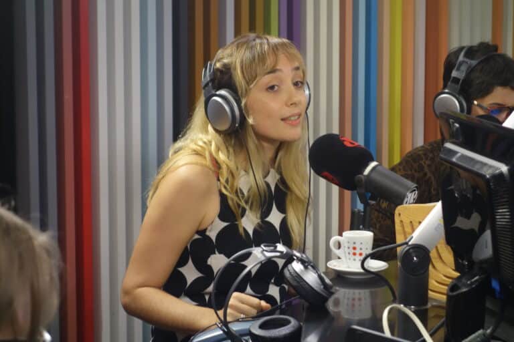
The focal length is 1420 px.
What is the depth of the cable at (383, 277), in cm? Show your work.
Edge pixels: (394, 243), (394, 302)
Real span ≈ 10.5 cm
Span in the image = 302 - 243 = 59 px
Depth = focal length × real span / span in the image = 1420 × 10.5 / 59 = 252.7 cm
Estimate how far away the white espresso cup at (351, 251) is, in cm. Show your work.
Edge pixels: (329, 247), (372, 247)
Real span ≈ 8.4 cm
Span in the image = 372 - 329 = 43 px
Depth = focal length × real span / span in the image = 1420 × 8.4 / 43 = 277.4 cm
